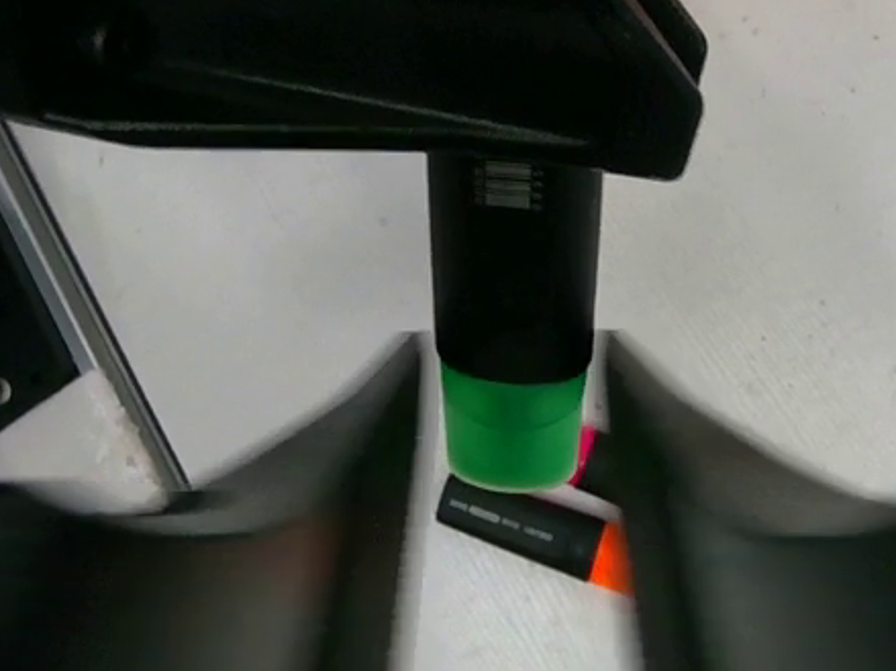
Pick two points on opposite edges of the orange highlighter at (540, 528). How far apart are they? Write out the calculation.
True size ~ 2.5 cm
Edges: (530, 557), (550, 502)
Size in pixels = sqrt((550 - 530)**2 + (557 - 502)**2) = 59 px
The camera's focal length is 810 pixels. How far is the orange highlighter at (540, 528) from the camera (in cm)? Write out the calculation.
Distance = focal length * true size / size in pixels = 810 * 2.5 / 59 = 34.3 cm
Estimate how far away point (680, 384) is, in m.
0.364
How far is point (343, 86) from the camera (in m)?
0.099
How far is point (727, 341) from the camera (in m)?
0.364
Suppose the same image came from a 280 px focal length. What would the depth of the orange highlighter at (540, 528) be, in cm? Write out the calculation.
Distance = focal length * true size / size in pixels = 280 * 2.5 / 59 = 11.9 cm
